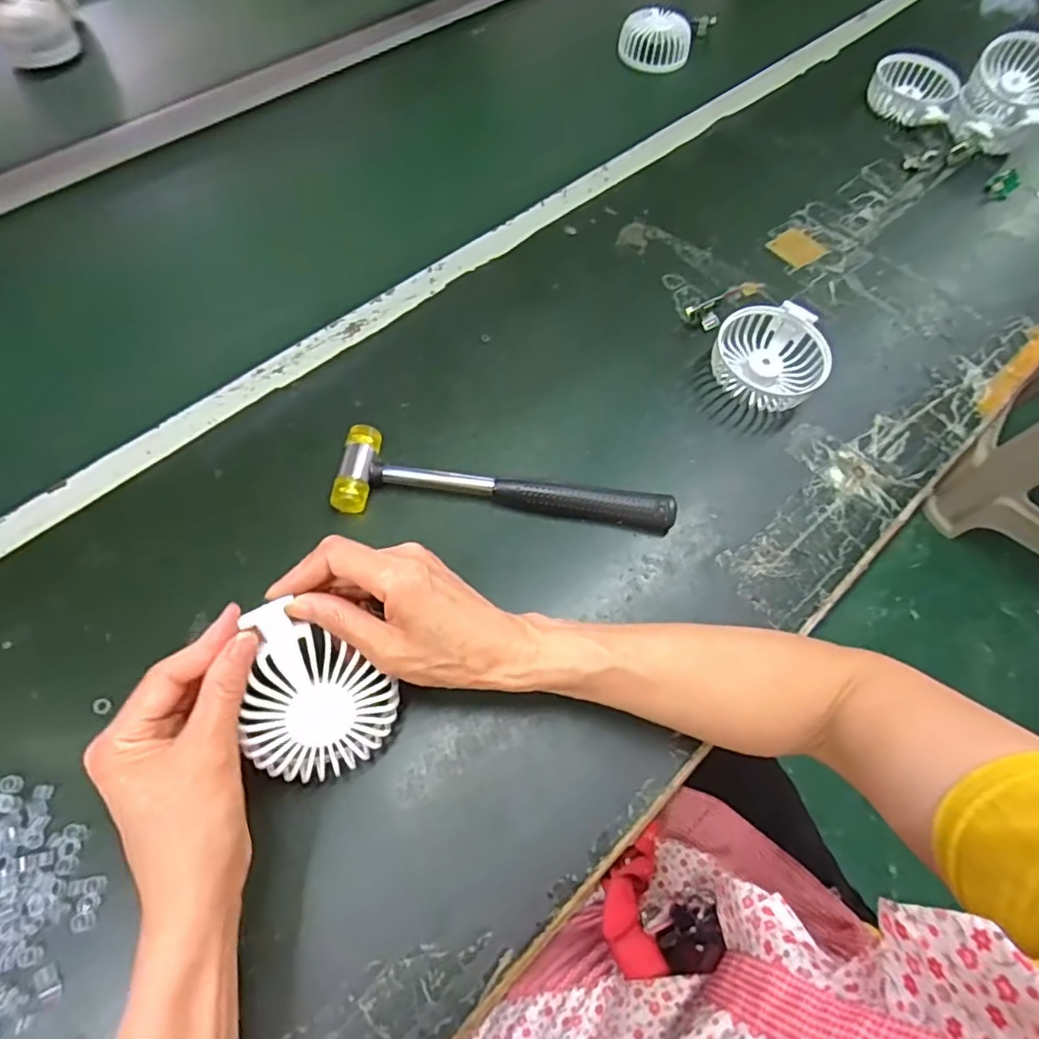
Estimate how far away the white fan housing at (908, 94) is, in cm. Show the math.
Endpoints: (866, 90), (960, 90)
True span ≈ 10.9 cm
Apparent span = 960 − 866 = 94 px
Focal length ≈ 610 px
Depth = focal length × true span / apparent span = 610 × 10.9 / 94 = 70.7 cm
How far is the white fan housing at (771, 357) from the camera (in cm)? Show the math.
Endpoints: (710, 359), (833, 359)
True span ≈ 10.2 cm
Apparent span = 833 − 710 = 123 px
Depth = focal length × true span / apparent span = 610 × 10.2 / 123 = 50.6 cm
